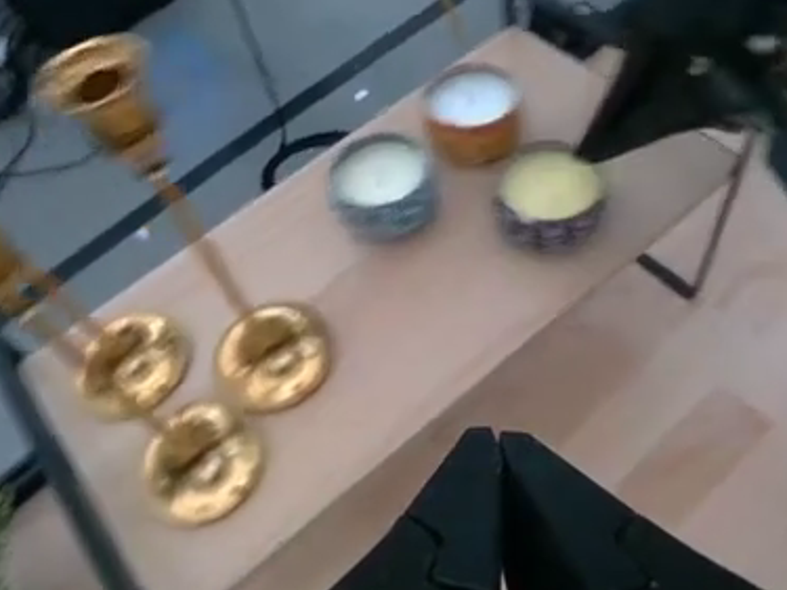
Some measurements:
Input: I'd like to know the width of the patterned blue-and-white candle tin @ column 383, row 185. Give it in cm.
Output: 6.0
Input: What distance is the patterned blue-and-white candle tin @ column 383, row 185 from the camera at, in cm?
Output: 39.0
